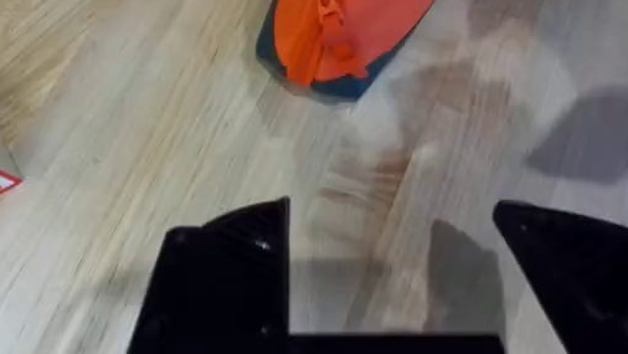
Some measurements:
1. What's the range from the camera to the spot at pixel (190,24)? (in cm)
It's about 30.4 cm away.
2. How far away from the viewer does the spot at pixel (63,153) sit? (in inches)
The depth is 10.7 in.
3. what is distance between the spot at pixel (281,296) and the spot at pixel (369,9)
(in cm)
It comes to 16.2 cm.
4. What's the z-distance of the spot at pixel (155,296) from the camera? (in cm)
Its depth is about 14.0 cm.
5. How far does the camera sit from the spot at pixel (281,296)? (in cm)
Approximately 14.6 cm.
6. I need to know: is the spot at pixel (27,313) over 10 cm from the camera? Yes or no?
Yes
